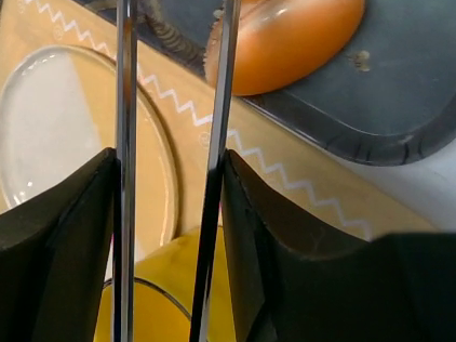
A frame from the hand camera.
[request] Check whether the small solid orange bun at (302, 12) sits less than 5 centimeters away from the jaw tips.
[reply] no
